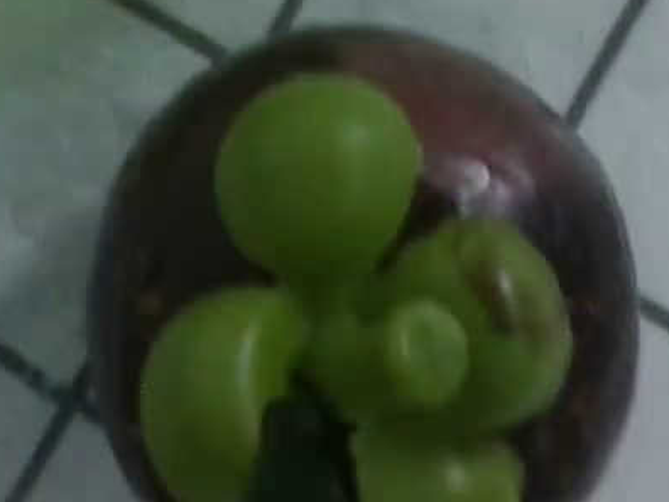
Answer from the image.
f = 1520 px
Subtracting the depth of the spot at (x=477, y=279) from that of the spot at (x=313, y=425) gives -2.9 centimeters.
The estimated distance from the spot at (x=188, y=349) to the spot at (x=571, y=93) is 8.5 centimeters.
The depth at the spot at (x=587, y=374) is 16.1 centimeters.
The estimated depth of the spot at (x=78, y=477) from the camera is 20.2 centimeters.
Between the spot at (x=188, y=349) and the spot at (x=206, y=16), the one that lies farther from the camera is the spot at (x=206, y=16).
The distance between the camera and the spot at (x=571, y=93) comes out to 20.6 centimeters.
